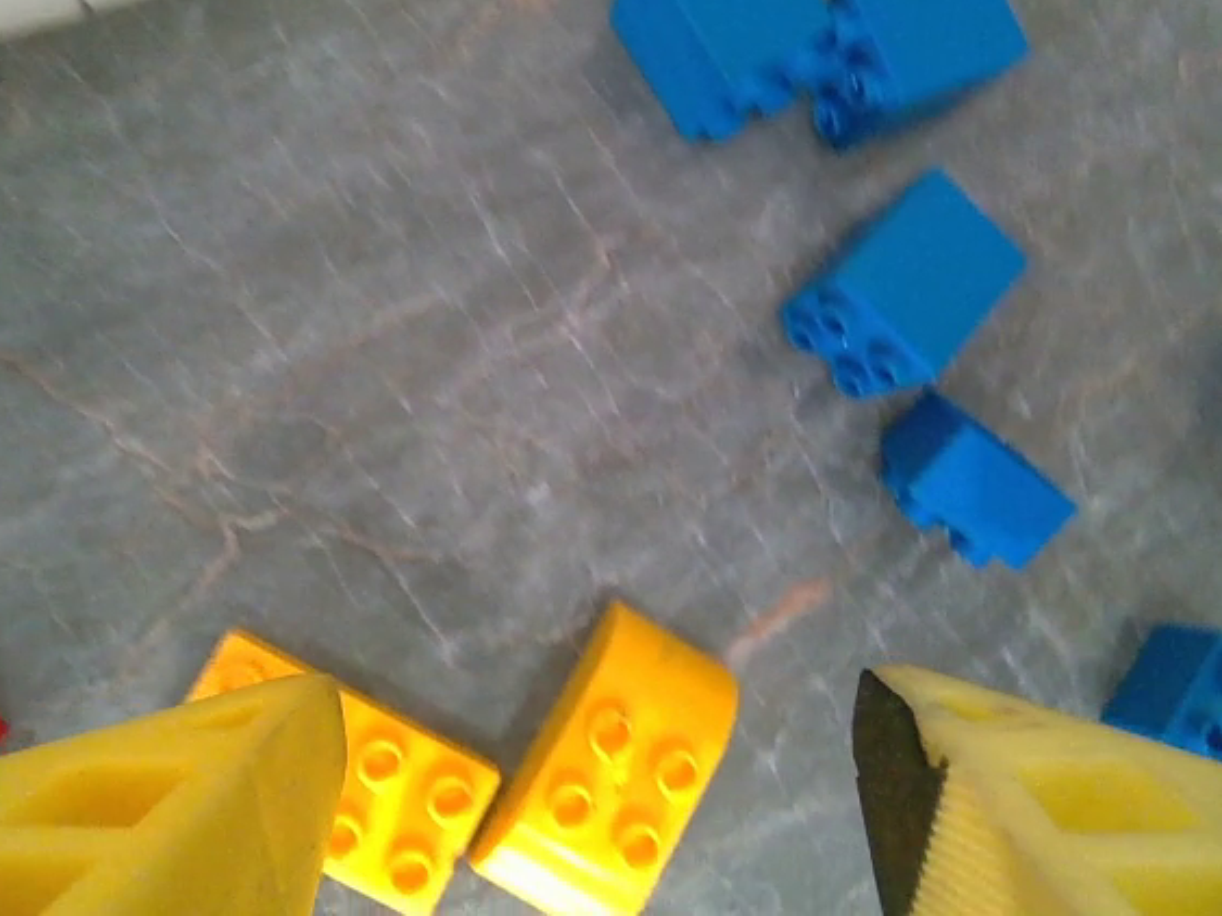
Question: If a strip of tape covers one side edge of the picture far enough to hide the small blue brick at pixel column 951, row 476 but not the yellow lego at pixel column 589, row 819, which edge is it on: right or left?
1) left
2) right
Answer: 2

Question: As a shutter curtain closes across the frame starting from the left, which is hidden last, the yellow lego at pixel column 589, row 819 or the small blue brick at pixel column 951, row 476?
1) the small blue brick
2) the yellow lego
Answer: 1

Question: If the photo is revealed on screen with a downward wipe, which of the small blue brick at pixel column 951, row 476 or the yellow lego at pixel column 589, row 819 shows up first?
1) the small blue brick
2) the yellow lego
Answer: 1

